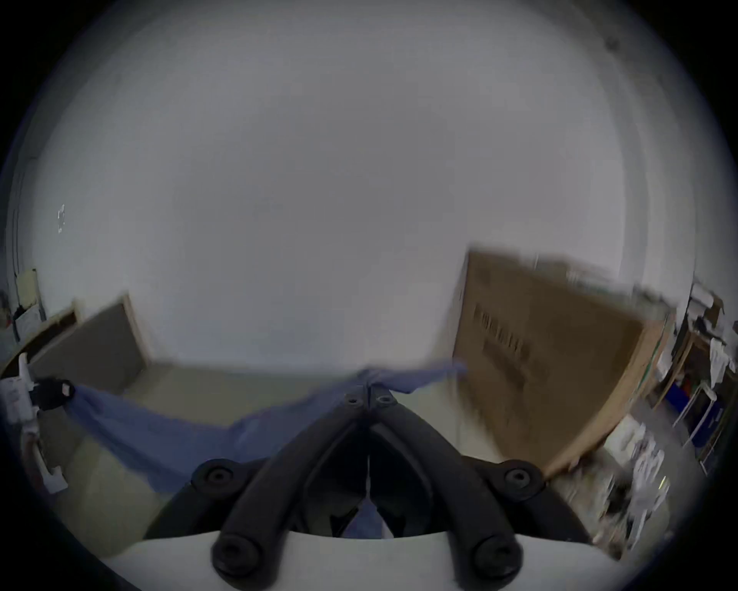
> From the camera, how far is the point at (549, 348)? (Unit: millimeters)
Along the camera's viewing axis, the point at (549, 348) is 343 mm out.
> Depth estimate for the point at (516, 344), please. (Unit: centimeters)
The point at (516, 344) sits 45.4 cm from the camera.
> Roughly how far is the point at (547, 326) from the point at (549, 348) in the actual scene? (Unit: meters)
Between the point at (547, 326) and the point at (549, 348), the distance is 0.046 m.
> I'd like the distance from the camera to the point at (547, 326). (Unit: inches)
The point at (547, 326) has a depth from the camera of 13.9 in.
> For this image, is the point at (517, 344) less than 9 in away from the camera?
Nope.
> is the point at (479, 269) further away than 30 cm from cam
Yep.
